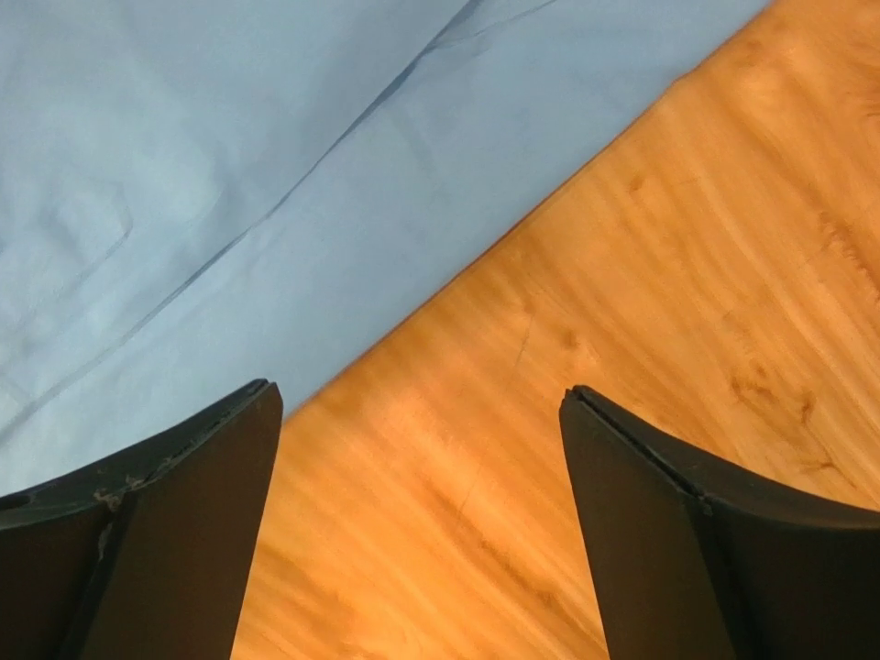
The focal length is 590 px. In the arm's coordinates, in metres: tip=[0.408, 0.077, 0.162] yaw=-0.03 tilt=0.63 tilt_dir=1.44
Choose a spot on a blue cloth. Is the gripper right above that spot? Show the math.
Blue cloth: pixel (172, 189)
Spot straight below the gripper: (399, 286)
Error right in the image ≈ -0.107 m
Error up in the image ≈ 0.049 m
Image right, in the arm's axes = (cos(yaw), sin(yaw)) = (cos(-0.03), sin(-0.03)) = (1.000, -0.030)
Image up, in the arm's axes = (-sin(yaw), cos(yaw)) = (0.030, 1.000)
Move = error right * image right + error up * image up = -0.107 * (1.000, -0.030) + 0.049 * (0.030, 1.000) = (-0.106, 0.052) m
Goal = tip + move = (0.408, 0.077) + (-0.106, 0.052) = (0.302, 0.129) m
Distance to move = sqrt((-0.106)^2 + 0.052^2) = 0.118 m
Lined up (within 0.02 m)? 0.118 >= 0.02, so no
